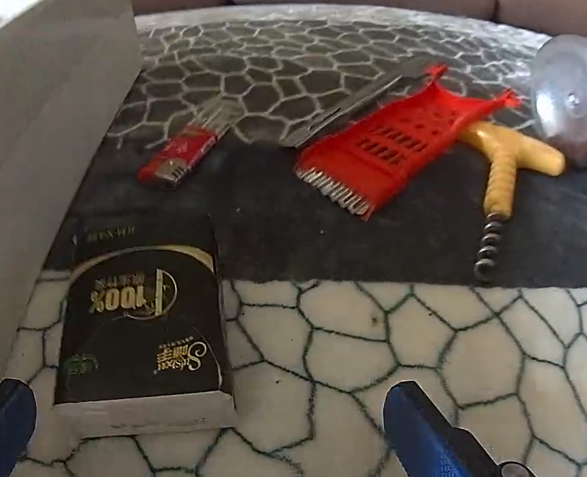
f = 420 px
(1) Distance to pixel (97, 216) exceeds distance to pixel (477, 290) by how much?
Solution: 2.5 centimetres more distance.
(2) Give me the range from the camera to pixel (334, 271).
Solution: Its depth is about 16.7 centimetres.
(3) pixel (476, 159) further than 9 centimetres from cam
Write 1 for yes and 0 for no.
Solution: 1
